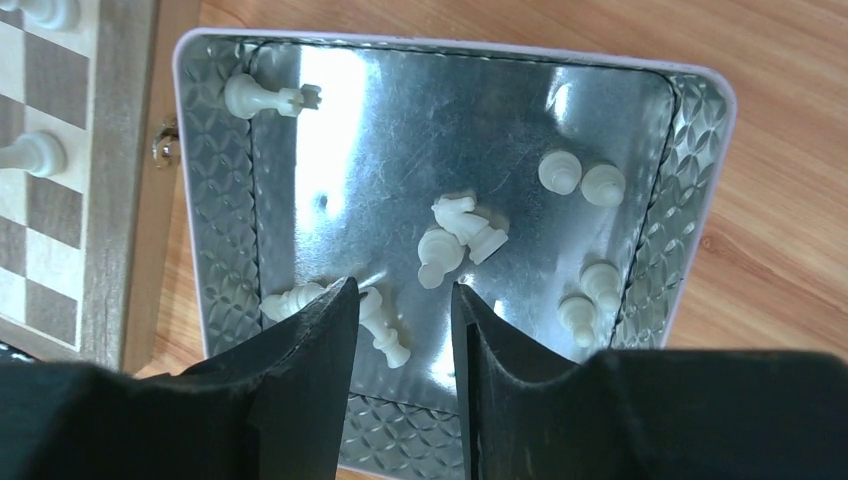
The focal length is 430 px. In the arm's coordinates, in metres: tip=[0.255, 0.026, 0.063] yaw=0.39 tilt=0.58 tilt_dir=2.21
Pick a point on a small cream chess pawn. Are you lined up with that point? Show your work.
Small cream chess pawn: at (33, 155)
Going straight down, the gripper lands at: (422, 250)
Offset right in the image ≈ -0.170 m
Offset up in the image ≈ 0.043 m
Image right, in the arm's axes = (cos(yaw), sin(yaw)) = (cos(0.39), sin(0.39)) = (0.925, 0.380)
Image up, in the arm's axes = (-sin(yaw), cos(yaw)) = (-0.380, 0.925)
Move = offset right * image right + offset up * image up = -0.170 * (0.925, 0.380) + 0.043 * (-0.380, 0.925) = (-0.174, -0.025) m
Goal = tip + move = (0.255, 0.026) + (-0.174, -0.025) = (0.081, 0.001) m
Distance to move = sqrt((-0.174)^2 + (-0.025)^2) = 0.176 m
Lined up (within 0.02 m)? 0.176 >= 0.02, so no
